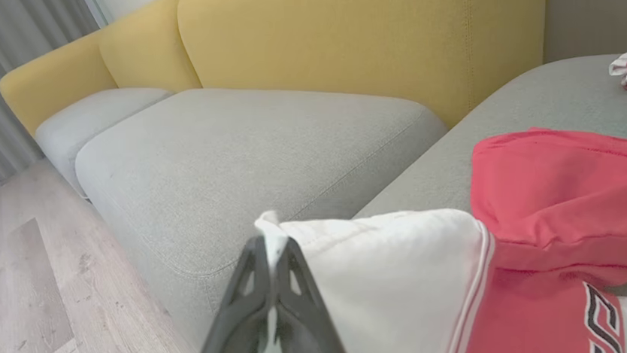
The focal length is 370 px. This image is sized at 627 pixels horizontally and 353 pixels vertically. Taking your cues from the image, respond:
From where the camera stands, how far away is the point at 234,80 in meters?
1.277

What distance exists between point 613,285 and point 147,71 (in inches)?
76.29

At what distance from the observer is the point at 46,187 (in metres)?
2.131

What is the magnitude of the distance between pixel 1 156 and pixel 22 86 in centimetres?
99.0

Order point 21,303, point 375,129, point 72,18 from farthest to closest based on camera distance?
point 72,18, point 21,303, point 375,129

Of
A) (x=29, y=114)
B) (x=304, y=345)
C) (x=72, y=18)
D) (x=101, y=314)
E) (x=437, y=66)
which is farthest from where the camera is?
(x=72, y=18)

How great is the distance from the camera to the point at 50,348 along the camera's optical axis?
2.901ft

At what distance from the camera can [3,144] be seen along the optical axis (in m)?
2.630

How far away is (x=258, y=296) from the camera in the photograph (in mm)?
77

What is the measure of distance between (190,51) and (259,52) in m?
0.460

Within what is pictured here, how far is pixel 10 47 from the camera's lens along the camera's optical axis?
101.68 inches

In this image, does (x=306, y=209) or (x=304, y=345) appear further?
(x=306, y=209)

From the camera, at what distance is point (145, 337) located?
2.740 ft

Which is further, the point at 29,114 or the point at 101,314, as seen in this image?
the point at 29,114

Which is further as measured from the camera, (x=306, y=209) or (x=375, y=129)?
(x=375, y=129)

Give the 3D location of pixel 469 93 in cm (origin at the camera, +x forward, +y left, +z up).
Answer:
(73.8, -28.8, 15.2)

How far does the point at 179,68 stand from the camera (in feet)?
5.013

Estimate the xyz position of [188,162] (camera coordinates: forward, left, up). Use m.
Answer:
(0.721, 0.251, 0.030)

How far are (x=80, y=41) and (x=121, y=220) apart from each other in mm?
2120

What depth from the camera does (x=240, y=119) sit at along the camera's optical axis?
83.8 cm

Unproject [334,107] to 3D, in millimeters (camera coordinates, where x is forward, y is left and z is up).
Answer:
(753, -39, 135)

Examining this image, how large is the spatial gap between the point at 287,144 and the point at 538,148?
1.242 feet

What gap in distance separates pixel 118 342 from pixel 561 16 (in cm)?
125.0
